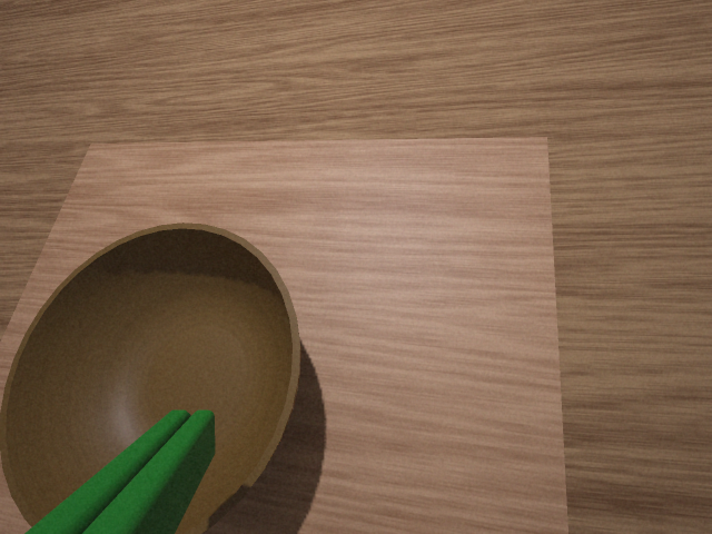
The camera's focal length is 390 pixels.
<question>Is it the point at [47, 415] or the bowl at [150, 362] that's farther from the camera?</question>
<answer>the bowl at [150, 362]</answer>
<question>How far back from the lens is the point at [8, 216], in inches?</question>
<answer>10.2 in</answer>
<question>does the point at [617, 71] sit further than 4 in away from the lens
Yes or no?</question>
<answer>yes</answer>
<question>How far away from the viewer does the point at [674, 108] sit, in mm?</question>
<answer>201 mm</answer>
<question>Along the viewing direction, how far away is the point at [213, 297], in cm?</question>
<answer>19.9 cm</answer>
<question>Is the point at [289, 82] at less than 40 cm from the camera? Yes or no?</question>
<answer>yes</answer>
